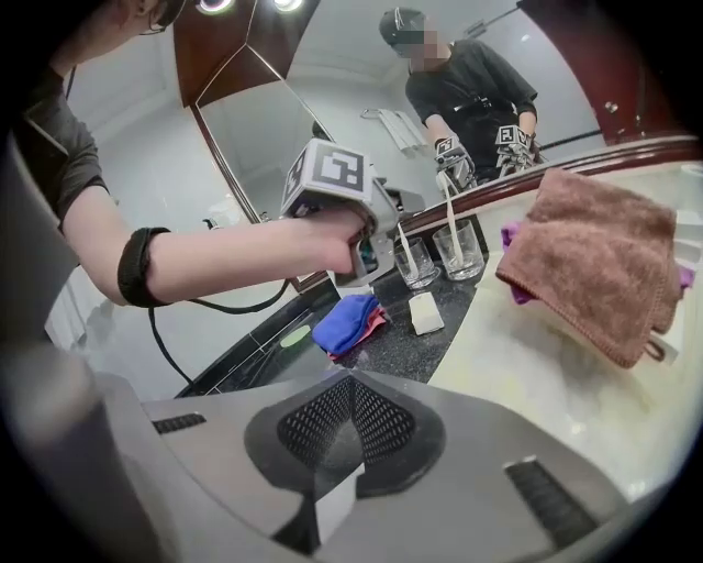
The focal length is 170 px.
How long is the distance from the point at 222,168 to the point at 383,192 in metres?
0.697

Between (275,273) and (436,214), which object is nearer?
(275,273)

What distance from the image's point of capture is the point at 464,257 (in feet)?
0.873

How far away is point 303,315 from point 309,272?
0.481m

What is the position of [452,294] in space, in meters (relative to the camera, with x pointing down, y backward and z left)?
(0.017, -0.271, -0.176)

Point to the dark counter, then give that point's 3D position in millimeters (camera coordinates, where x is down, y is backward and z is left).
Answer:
(439, 337), at (73, -210, -120)

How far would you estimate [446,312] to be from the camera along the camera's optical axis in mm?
242

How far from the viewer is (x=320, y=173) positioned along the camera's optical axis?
5.21 inches

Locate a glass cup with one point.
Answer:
[460, 252]

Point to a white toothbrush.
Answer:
(450,212)

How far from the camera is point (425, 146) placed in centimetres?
118.3

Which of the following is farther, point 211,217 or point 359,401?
point 211,217

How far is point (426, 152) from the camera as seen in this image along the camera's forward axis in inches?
47.22

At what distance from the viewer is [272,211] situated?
5.212ft

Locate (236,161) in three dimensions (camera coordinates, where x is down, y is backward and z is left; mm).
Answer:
(-1204, -1185, 1139)

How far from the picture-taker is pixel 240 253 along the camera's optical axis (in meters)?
0.129

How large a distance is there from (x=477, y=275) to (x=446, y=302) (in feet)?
0.280

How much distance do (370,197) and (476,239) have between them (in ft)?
0.754

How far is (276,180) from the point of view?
1.570m

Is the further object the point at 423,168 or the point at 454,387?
the point at 423,168
